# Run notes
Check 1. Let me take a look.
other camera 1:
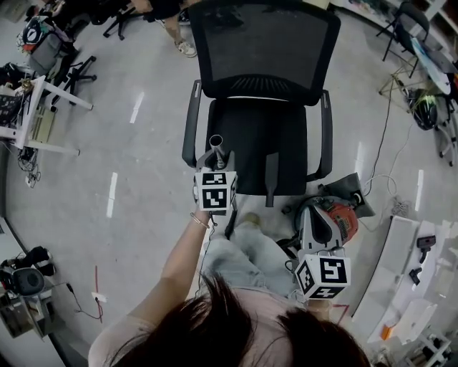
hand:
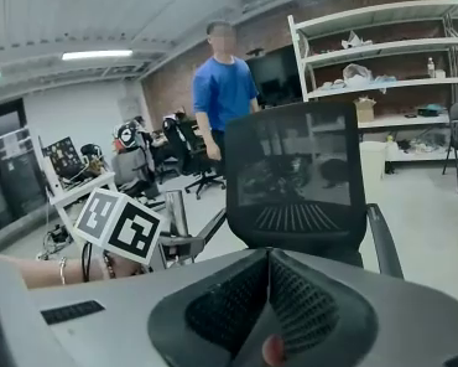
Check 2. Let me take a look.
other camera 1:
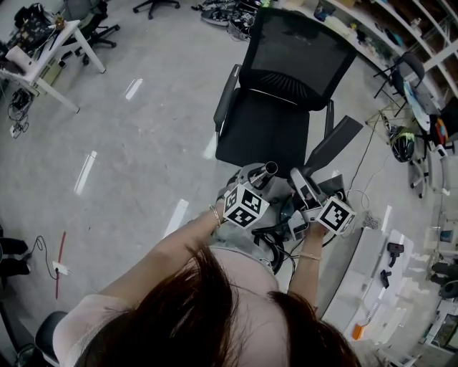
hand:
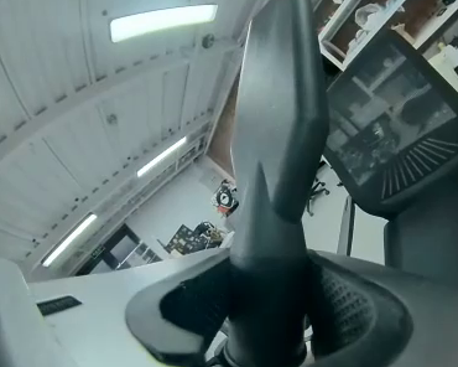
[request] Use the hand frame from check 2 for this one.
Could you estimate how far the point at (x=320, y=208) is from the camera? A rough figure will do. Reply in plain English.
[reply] The estimated depth of the point at (x=320, y=208) from the camera is 2.4 meters.
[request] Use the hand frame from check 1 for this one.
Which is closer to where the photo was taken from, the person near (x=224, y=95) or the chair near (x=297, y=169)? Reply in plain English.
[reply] Checking the person near (x=224, y=95) against the chair near (x=297, y=169), the one with less depth is the chair.
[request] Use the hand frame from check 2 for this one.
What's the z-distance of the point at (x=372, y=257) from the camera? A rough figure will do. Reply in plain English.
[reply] Looking through the camera, the point at (x=372, y=257) is about 1.1 meters away.
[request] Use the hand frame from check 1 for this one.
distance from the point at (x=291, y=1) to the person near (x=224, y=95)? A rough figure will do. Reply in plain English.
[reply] Taking depth into account, the point at (x=291, y=1) and the person near (x=224, y=95) are 2.5 meters apart.
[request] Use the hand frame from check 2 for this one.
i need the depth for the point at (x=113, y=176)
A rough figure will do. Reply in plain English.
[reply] The point at (x=113, y=176) is at a depth of 3.7 meters.
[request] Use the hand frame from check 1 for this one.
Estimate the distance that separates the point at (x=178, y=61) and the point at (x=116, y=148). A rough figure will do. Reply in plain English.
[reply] Straight-line distance, the point at (x=178, y=61) to the point at (x=116, y=148): 2.9 meters.
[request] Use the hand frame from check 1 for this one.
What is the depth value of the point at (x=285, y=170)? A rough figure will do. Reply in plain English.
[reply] The camera sees the point at (x=285, y=170) at a depth of 0.6 meters.
